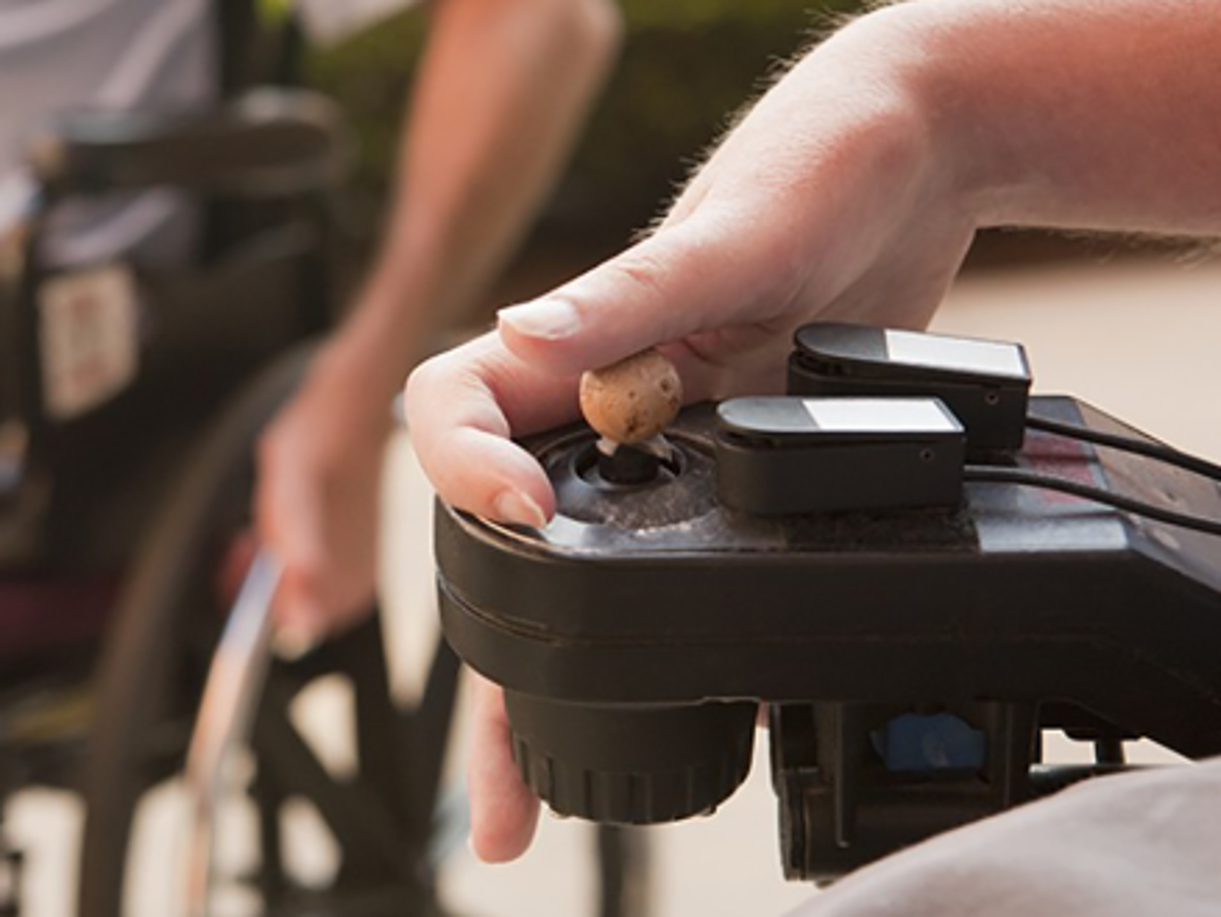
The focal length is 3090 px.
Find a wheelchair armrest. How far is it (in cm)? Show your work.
Location: (202, 149)
Opposite edges: (32, 157), (349, 140)
Size in pixels = √((349 − 32)² + (157 − 140)²) = 317 px
Actual size ≈ 24.0 cm
Distance from the camera = focal length × actual size ÷ size in pixels = 3090 × 24.0 ÷ 317 = 233.9 cm
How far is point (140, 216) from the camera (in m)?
2.52
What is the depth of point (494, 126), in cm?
254.0
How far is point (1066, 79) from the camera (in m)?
1.39
